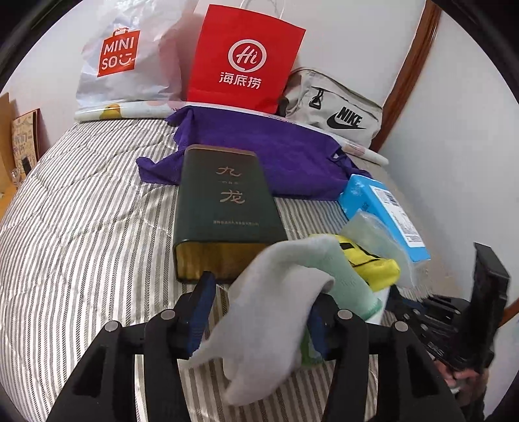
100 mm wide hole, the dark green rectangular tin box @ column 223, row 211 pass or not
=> yes
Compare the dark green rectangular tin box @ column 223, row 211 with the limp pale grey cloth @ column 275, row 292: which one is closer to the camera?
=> limp pale grey cloth
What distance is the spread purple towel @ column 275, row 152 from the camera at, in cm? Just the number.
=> 34.0
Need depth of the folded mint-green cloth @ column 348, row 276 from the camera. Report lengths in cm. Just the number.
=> 11.6
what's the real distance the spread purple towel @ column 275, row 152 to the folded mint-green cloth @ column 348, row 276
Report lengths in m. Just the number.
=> 0.278
